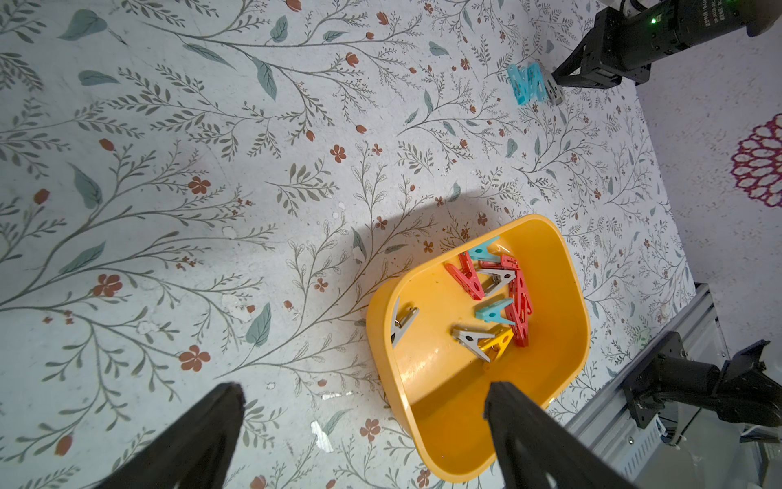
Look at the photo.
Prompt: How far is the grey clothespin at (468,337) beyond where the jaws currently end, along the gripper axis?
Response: 0.164 m

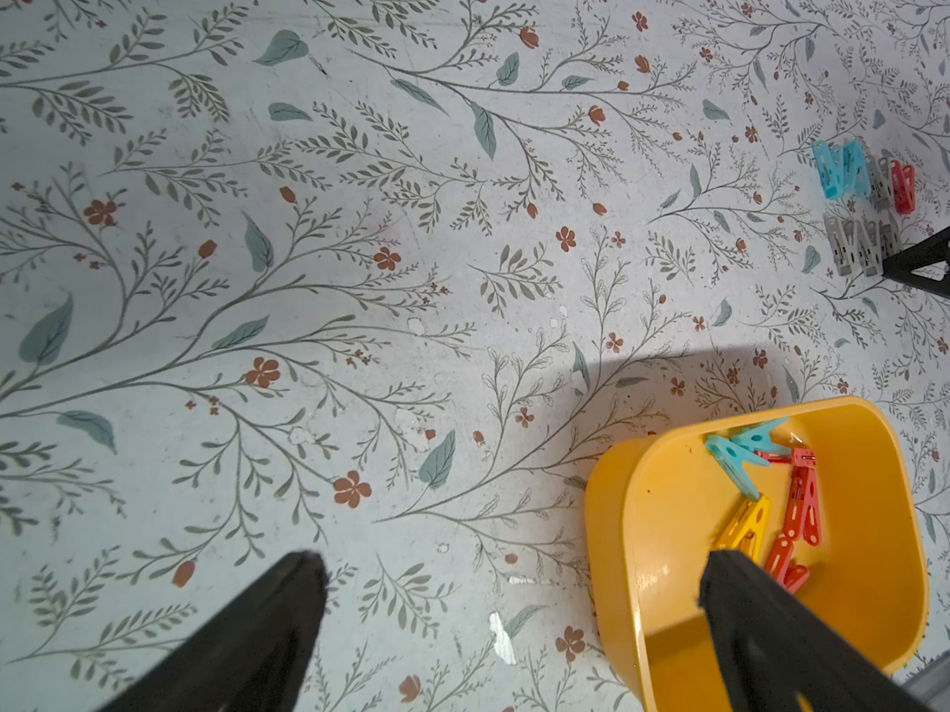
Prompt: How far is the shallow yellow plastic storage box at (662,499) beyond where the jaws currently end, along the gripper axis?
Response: 0.154 m

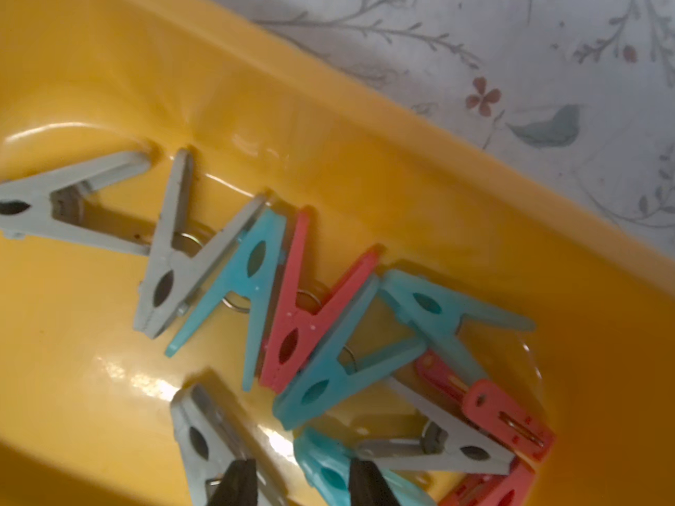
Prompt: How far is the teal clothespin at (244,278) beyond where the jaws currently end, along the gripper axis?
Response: 0.040 m

